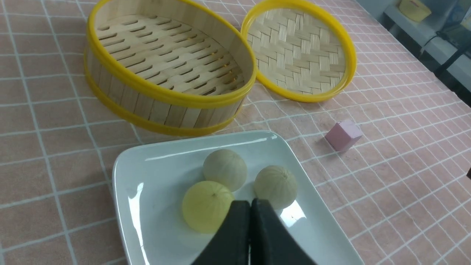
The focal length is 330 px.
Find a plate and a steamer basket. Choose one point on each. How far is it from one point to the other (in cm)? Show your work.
Plate: at (147, 173), depth: about 35.0 cm
Steamer basket: at (110, 78), depth: about 35.8 cm
Difference across the image: about 10.9 cm
Depth difference = 35.8 - 35.0 = 0.8 cm
Straight-line distance = sqrt(difference across the image^2 + depth difference^2) = sqrt(10.9^2 + 0.8^2) = 10.9 cm
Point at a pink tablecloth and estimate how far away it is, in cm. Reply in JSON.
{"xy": [44, 154], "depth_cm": 32.1}
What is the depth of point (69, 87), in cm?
38.4
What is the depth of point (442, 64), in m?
1.12
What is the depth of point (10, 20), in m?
0.41
